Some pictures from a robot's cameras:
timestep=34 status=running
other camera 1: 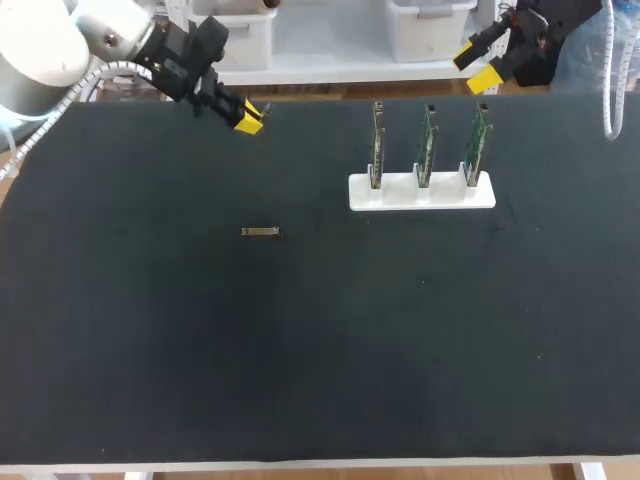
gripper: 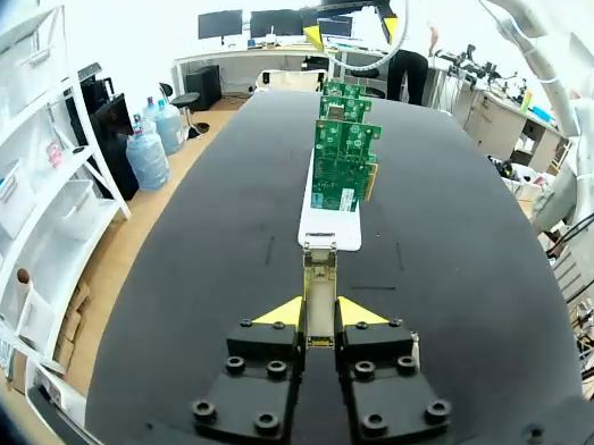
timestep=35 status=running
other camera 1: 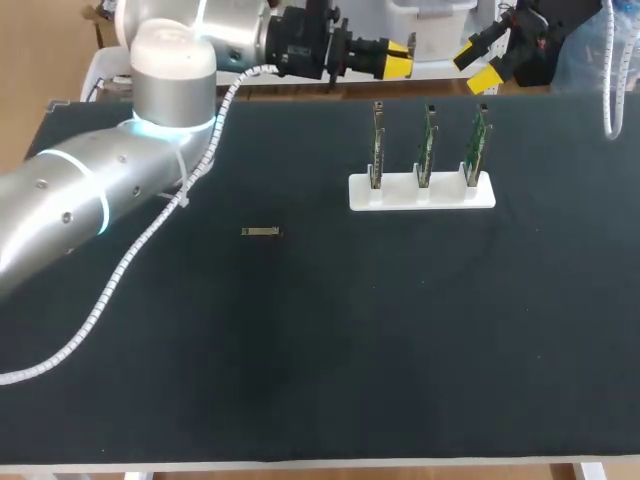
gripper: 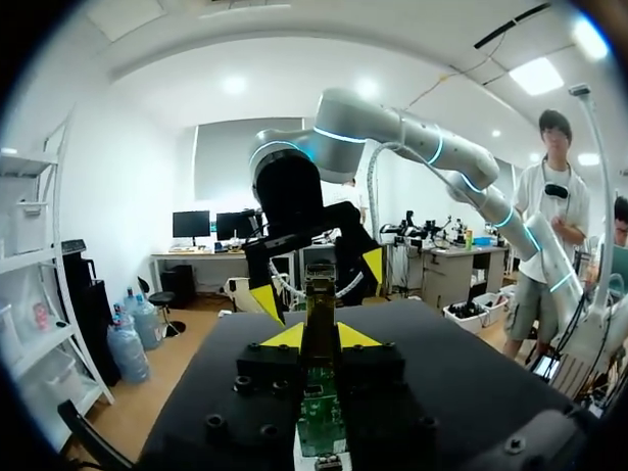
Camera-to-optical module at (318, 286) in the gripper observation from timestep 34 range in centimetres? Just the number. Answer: 10
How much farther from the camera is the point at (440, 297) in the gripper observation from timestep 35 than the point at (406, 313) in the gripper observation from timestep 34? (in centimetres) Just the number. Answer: 149
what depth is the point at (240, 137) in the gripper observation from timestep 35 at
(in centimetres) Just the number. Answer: 278
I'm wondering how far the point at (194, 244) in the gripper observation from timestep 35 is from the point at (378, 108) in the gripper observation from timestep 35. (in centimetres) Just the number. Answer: 295
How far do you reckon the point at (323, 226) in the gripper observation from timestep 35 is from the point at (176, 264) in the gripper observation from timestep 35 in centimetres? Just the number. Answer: 306
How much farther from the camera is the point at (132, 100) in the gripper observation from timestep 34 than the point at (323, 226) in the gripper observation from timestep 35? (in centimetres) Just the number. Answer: 132
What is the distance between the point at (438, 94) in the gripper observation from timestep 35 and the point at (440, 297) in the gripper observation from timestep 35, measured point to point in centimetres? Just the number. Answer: 240
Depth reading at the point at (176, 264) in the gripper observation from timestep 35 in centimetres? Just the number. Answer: 256
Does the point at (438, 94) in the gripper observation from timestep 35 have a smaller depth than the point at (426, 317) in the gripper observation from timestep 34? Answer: no
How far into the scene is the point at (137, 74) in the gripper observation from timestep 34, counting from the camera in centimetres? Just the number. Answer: 150
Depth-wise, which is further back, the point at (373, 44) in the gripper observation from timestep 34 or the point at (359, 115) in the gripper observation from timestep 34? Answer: point at (373, 44) in the gripper observation from timestep 34
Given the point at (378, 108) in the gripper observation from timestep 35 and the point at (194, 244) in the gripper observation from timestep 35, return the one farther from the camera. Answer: point at (194, 244) in the gripper observation from timestep 35
